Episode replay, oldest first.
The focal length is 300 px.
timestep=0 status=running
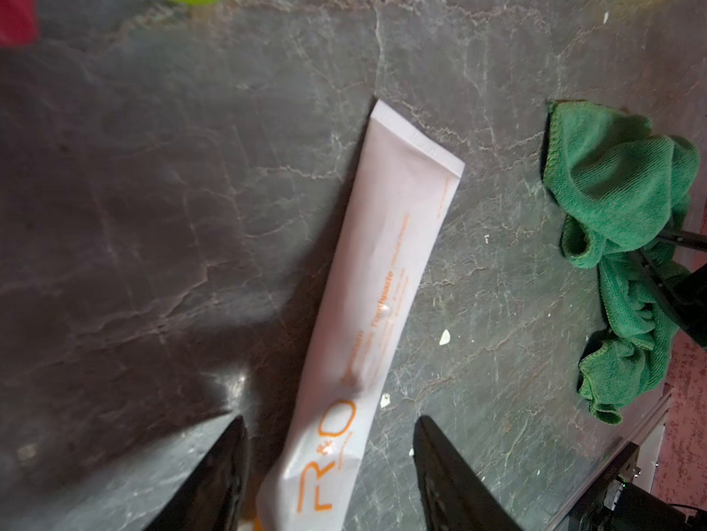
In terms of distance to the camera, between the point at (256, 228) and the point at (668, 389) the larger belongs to the point at (668, 389).
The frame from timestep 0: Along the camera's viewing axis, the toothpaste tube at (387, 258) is 11.9 cm out.
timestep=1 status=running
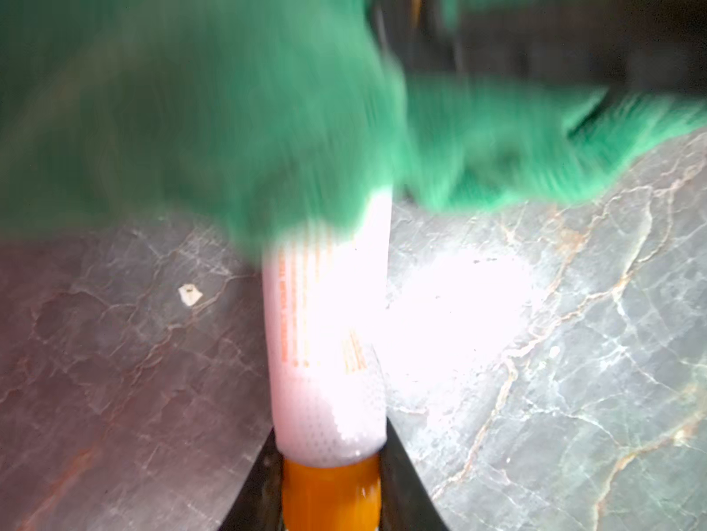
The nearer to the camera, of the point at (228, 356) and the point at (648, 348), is the point at (228, 356).
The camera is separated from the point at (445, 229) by 11.0 cm.
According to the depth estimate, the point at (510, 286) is 11.6 cm from the camera.
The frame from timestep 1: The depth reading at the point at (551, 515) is 12.9 cm.
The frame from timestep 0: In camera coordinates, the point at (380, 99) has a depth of 12.2 cm.
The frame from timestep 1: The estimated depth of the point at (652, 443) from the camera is 13.2 cm.
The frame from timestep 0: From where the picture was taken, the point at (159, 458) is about 9.4 cm away.
